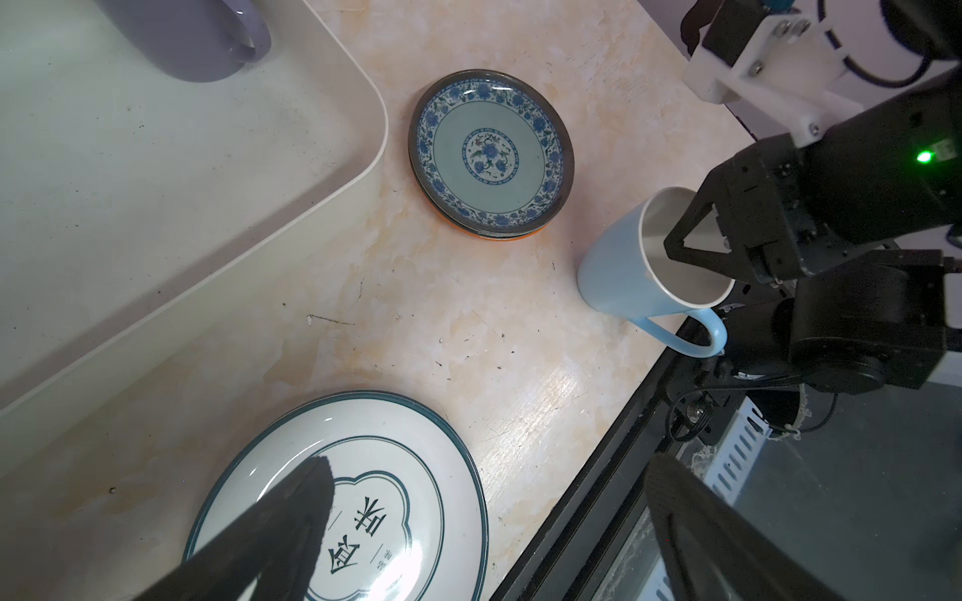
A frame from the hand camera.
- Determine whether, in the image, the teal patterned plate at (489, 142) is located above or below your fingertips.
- In the image, the teal patterned plate at (489, 142) is above the fingertips.
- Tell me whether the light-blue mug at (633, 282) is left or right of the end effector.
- Right, as far as I can tell.
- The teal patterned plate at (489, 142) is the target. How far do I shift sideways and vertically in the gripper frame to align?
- The gripper should go 0.9 cm right and 6.1 cm up.
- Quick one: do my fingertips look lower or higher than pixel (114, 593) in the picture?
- In the picture, the fingertips appear higher than pixel (114, 593).
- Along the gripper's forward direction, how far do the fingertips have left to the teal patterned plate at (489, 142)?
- 27.5 cm in the pointing direction.
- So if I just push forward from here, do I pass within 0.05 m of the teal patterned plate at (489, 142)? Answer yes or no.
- no
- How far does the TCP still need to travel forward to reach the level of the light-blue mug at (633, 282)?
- Roughly 15.6 cm ahead of the tips.
